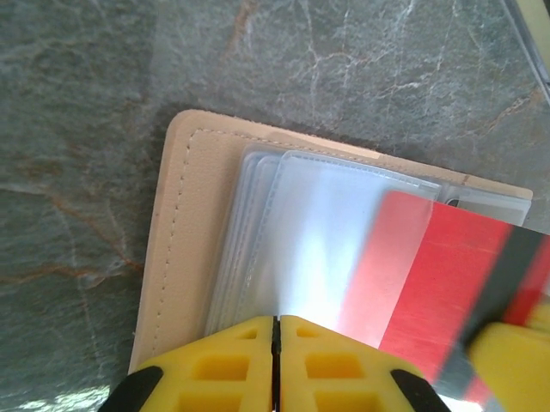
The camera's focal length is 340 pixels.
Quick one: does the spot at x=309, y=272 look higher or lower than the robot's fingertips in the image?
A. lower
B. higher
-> B
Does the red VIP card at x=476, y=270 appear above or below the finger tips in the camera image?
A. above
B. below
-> A
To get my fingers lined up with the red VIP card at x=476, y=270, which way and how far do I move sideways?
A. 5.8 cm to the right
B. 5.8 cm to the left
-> A
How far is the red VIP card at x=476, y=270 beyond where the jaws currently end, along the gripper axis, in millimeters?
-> 10 mm.
